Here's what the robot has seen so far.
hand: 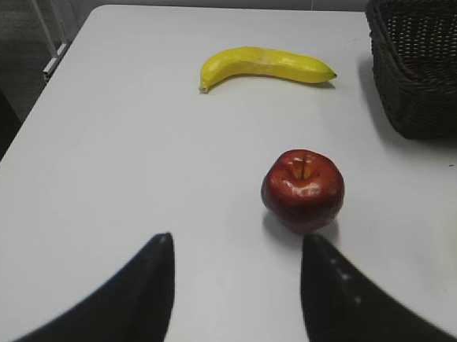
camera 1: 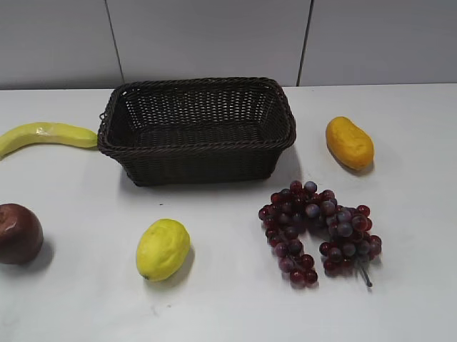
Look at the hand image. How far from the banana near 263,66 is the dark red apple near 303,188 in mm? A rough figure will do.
234 mm
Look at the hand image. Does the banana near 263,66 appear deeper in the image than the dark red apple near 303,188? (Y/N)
Y
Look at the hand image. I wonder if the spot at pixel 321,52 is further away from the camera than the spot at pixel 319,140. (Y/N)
Y
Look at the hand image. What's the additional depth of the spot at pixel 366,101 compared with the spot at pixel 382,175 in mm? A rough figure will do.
73 mm
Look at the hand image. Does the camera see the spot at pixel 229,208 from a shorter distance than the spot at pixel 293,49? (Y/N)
Y
